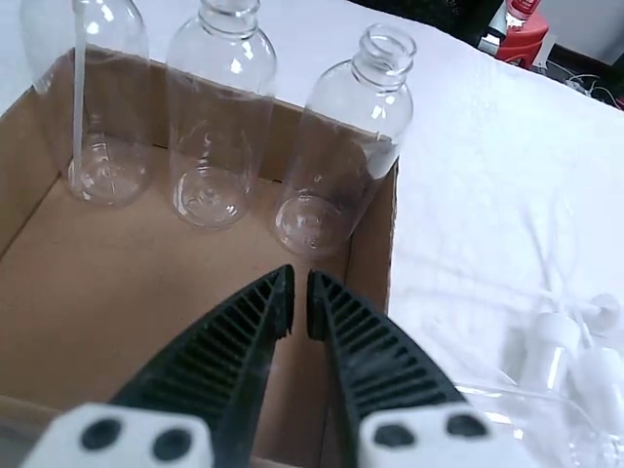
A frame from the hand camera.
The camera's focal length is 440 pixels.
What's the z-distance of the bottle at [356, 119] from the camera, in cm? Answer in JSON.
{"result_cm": 16.3}
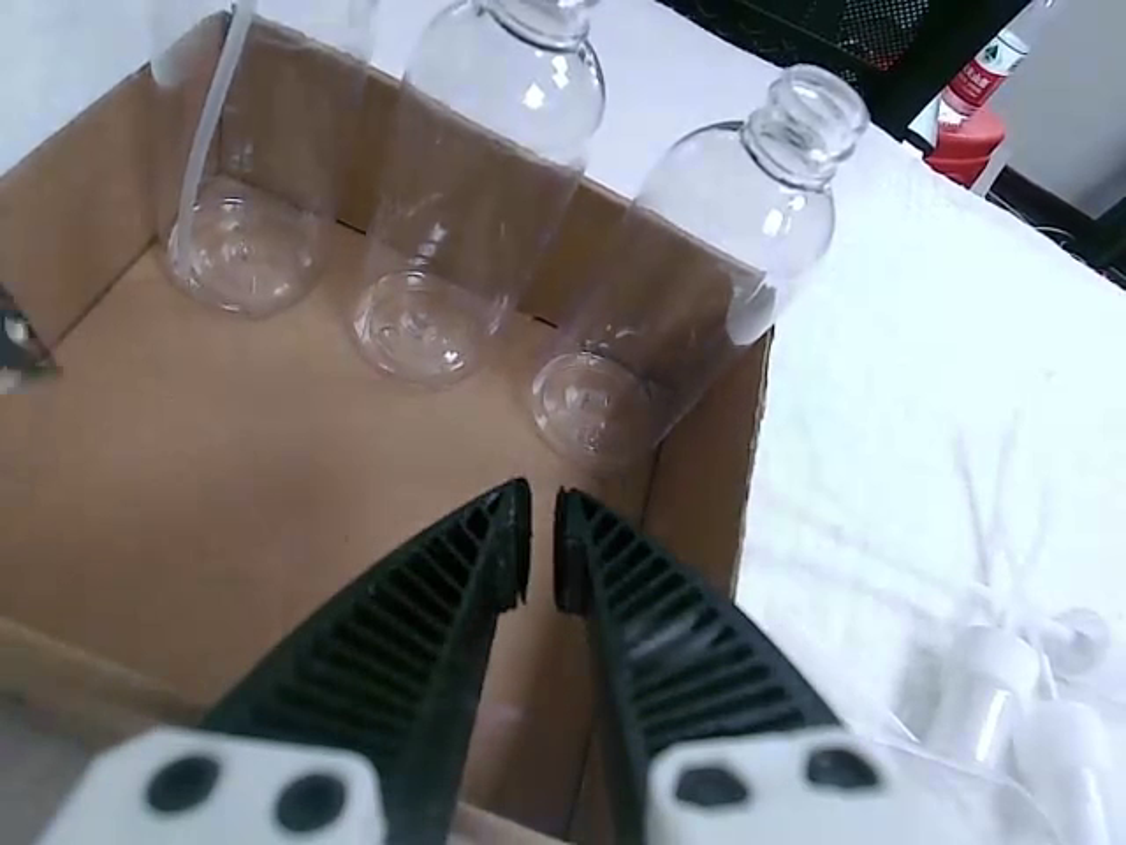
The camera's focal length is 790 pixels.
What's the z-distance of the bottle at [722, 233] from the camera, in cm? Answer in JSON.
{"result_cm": 16.9}
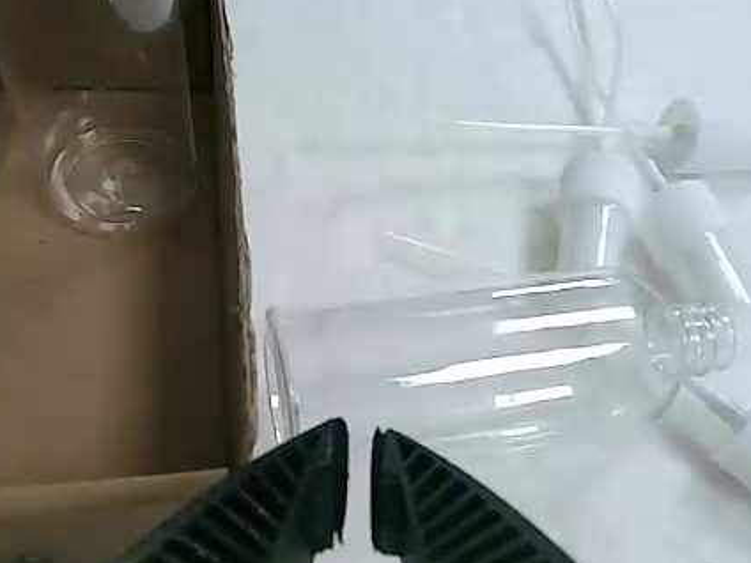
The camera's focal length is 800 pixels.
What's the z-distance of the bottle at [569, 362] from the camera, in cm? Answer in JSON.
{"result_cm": 21.9}
